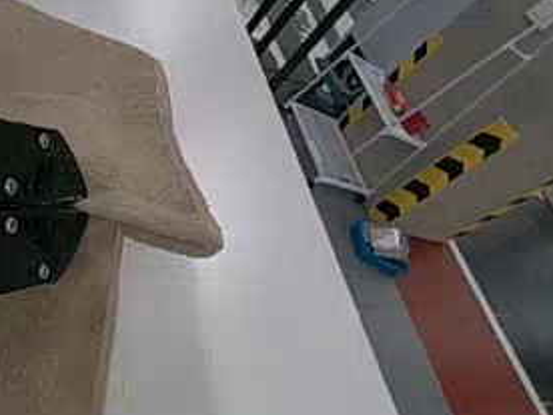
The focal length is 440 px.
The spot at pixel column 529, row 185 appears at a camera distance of 97 in.
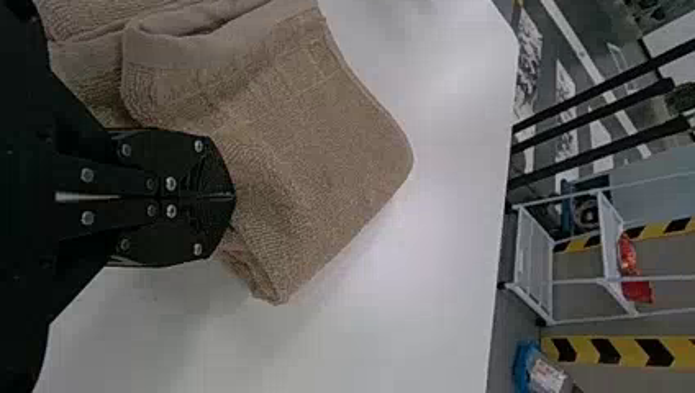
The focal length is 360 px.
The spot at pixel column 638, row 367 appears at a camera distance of 64 in.
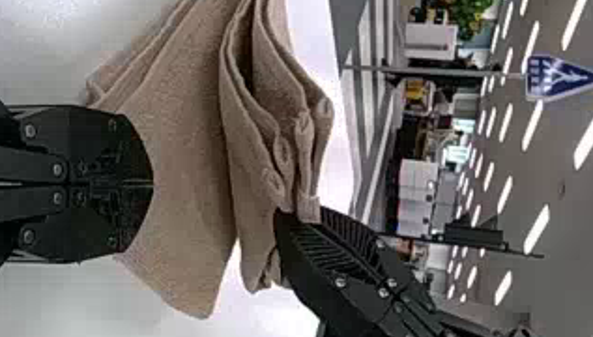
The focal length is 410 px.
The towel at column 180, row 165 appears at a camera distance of 9 in.
